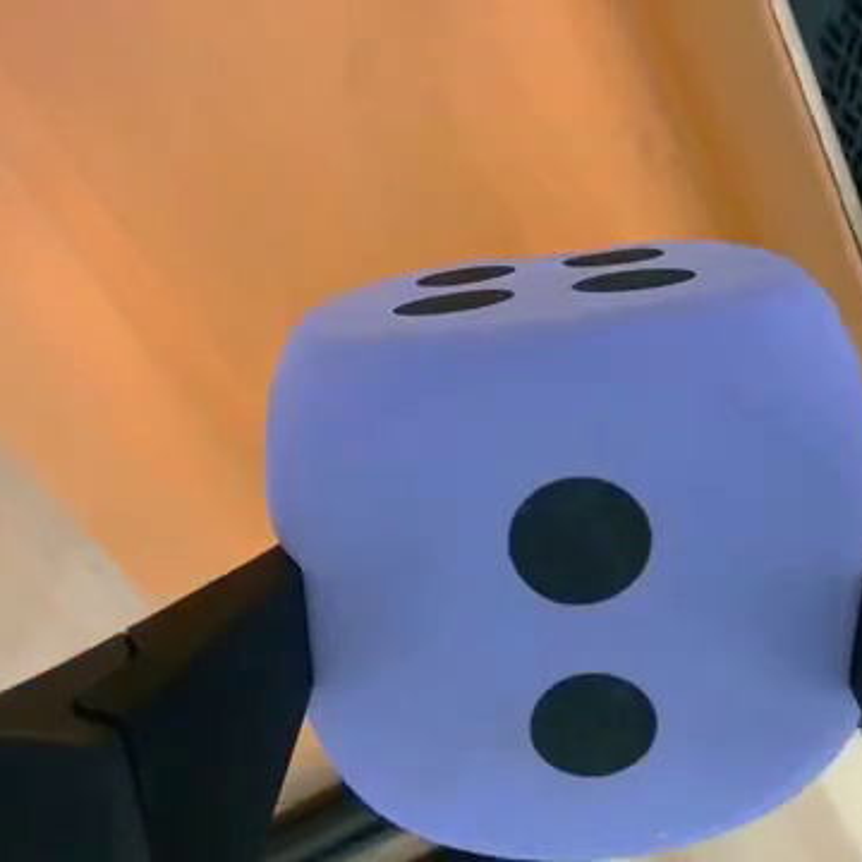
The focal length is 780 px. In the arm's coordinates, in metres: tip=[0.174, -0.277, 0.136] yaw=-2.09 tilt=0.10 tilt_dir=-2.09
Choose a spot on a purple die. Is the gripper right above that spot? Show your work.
Purple die: pixel (568, 539)
Spot straight below the gripper: (574, 568)
Gap right in the picture ~ -0.003 m
Gap up in the picture ~ 0.012 m
Picture right, in the arm's axes = (cos(yaw), sin(yaw)) = (cos(-2.09), sin(-2.09)) = (-0.496, -0.868)
Picture up, in the arm's axes = (-sin(yaw), cos(yaw)) = (0.868, -0.496)
Move = gap right * picture right + gap up * picture up = -0.003 * (-0.496, -0.868) + 0.012 * (0.868, -0.496) = (0.012, -0.003) m
New position = tip + move = (0.174, -0.277) + (0.012, -0.003) = (0.186, -0.280) m
Distance to move = sqrt(0.012**2 + (-0.003)**2) = 0.012 m
Lined up (within 0.02 m)? 0.012 < 0.02, so yes
